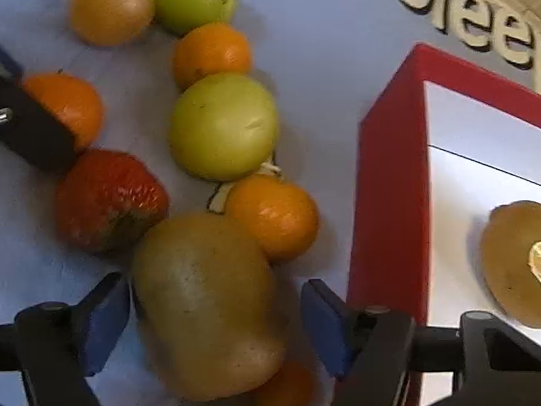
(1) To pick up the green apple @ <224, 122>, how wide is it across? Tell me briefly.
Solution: About 0.047 meters, judging by the image.
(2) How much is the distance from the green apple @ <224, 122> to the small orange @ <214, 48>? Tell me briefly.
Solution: Looks like 0.044 meters.
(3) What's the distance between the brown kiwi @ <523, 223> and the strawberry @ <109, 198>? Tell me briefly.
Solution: Best guess: 0.194 meters.
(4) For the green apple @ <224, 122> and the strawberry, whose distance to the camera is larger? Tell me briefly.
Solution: The green apple is the farther one.
